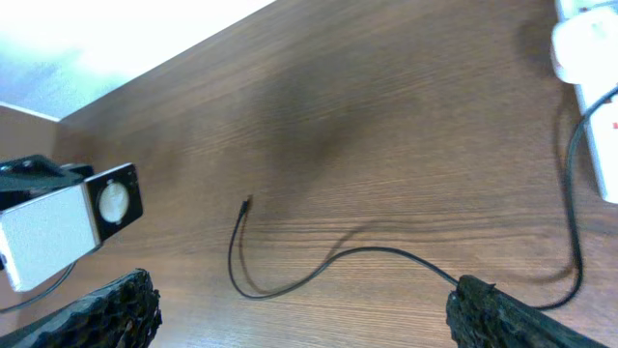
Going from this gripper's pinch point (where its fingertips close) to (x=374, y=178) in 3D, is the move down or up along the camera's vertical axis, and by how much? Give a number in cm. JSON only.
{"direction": "up", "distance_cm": 2.9}

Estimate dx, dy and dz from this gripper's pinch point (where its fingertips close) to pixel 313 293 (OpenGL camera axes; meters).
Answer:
(0.009, -0.111, -0.285)

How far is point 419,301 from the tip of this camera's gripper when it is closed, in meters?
0.27

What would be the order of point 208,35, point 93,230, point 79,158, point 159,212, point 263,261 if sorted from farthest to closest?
point 79,158 > point 208,35 > point 159,212 > point 263,261 > point 93,230

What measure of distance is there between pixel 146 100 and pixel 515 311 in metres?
0.79

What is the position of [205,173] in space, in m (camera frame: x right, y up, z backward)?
(-0.174, -0.001, -0.540)

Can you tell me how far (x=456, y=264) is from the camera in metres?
0.31

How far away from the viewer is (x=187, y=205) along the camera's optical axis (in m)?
0.54

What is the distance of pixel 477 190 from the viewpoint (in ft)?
1.02

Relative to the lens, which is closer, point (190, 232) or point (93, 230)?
point (93, 230)

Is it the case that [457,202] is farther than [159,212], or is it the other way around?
[159,212]

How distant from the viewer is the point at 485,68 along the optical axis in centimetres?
33.5

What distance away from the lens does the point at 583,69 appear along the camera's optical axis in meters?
0.25

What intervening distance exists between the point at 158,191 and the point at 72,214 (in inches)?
11.85

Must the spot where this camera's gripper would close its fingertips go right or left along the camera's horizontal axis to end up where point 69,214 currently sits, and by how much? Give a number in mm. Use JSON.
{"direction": "left", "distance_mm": 229}

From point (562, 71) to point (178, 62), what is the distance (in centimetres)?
66.0

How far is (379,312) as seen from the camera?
33.4cm

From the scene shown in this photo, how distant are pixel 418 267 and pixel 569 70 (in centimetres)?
22.0

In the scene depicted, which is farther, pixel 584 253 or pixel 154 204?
pixel 154 204

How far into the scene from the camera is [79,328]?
0.213 feet

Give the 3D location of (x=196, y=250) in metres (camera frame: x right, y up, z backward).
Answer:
(-0.178, -0.126, -0.506)

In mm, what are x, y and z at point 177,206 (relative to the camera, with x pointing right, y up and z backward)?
(-231, -59, -560)

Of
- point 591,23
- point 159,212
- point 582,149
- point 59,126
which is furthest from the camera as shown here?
point 59,126

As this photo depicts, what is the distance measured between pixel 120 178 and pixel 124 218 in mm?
48

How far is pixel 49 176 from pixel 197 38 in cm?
42.4

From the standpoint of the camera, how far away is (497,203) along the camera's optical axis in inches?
11.80

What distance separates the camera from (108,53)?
2.223ft
